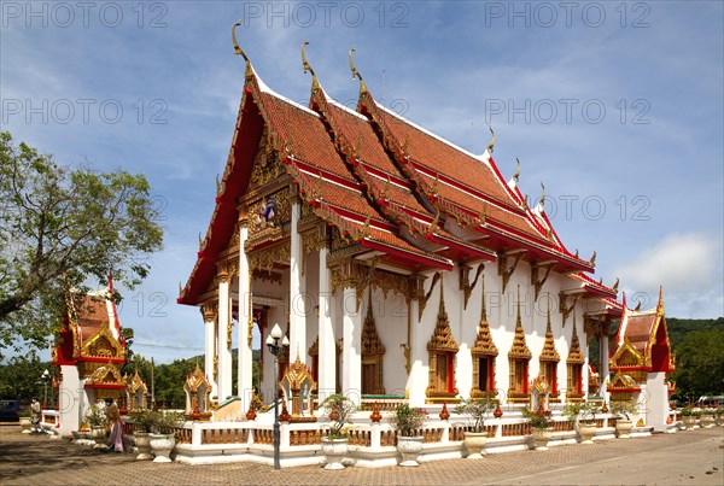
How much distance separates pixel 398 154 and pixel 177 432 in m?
9.59

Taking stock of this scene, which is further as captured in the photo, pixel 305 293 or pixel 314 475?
pixel 305 293

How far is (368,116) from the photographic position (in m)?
22.1

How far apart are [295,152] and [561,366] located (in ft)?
36.7

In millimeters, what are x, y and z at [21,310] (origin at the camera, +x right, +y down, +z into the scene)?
(-6500, 1289, 14555)

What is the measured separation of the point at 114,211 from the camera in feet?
50.3

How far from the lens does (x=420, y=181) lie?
2008cm

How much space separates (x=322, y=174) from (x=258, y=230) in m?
2.63

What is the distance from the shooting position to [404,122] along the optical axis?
916 inches

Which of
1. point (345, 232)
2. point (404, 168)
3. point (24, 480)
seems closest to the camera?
point (24, 480)

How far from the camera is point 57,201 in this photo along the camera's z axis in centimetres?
1482

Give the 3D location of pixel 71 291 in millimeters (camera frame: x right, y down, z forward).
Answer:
(-6202, 1032, 16312)

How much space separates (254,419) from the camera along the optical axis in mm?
16016

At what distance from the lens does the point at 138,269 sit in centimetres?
1573

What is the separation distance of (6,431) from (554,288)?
19427 millimetres

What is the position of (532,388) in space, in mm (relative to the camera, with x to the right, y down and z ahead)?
(4037, 3452, 18047)

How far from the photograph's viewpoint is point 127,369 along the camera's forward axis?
40.1 m

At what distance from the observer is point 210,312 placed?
2234 centimetres

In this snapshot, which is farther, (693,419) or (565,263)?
(693,419)

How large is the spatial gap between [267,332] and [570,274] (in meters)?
9.58

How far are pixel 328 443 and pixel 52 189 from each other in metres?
7.16

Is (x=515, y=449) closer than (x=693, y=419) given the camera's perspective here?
Yes

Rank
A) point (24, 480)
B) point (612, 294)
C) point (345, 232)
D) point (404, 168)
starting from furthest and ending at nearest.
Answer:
point (612, 294), point (404, 168), point (345, 232), point (24, 480)
